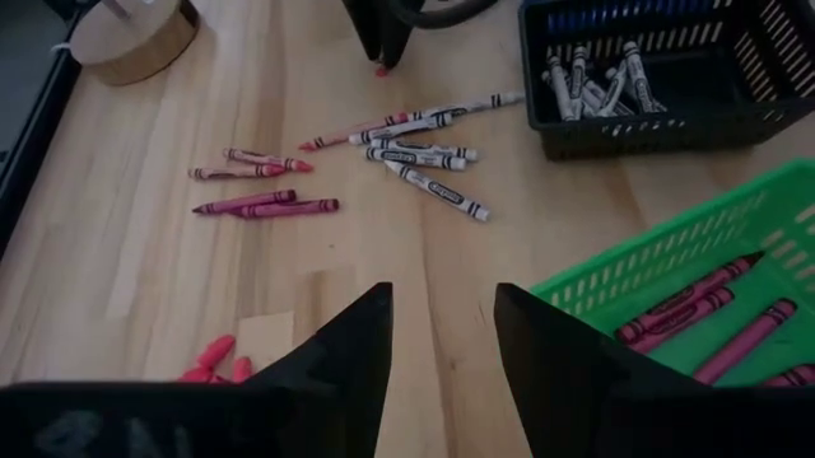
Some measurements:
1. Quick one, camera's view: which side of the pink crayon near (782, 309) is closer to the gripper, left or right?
left
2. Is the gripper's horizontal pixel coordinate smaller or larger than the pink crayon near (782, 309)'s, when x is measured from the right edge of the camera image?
larger
